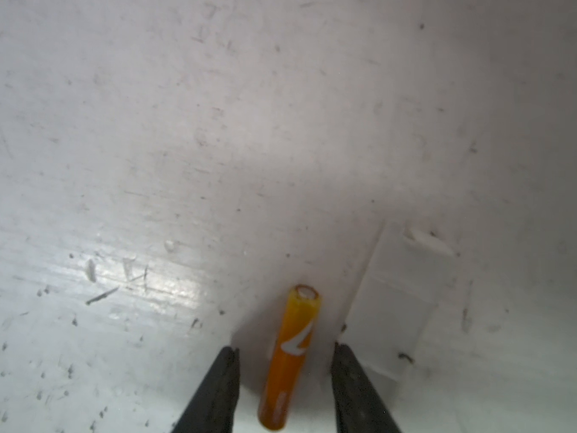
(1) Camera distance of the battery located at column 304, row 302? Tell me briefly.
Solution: The battery located at column 304, row 302 sits about 8.8 centimeters away.
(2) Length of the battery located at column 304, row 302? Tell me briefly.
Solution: Around 4.7 centimeters, longest side.
